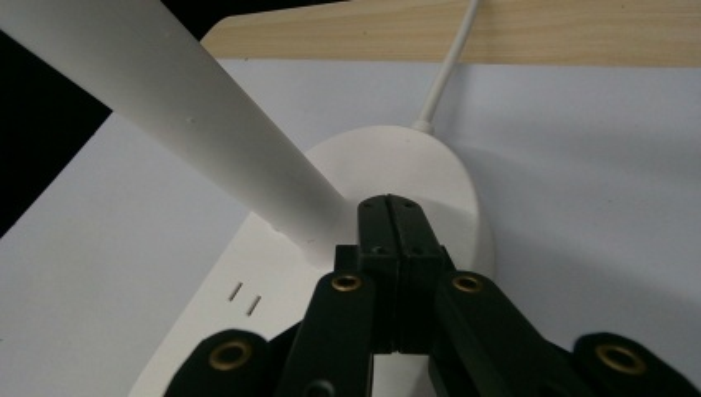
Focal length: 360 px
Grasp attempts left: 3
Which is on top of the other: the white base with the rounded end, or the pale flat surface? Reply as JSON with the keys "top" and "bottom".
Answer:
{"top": "white base with the rounded end", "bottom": "pale flat surface"}
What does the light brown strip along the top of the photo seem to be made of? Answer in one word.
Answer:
Wood
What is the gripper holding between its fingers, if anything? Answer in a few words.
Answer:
Nothing, it is empty
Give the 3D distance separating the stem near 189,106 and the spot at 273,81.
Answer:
roughly 0.215 meters
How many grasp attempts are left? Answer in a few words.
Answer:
3 grasp attempts
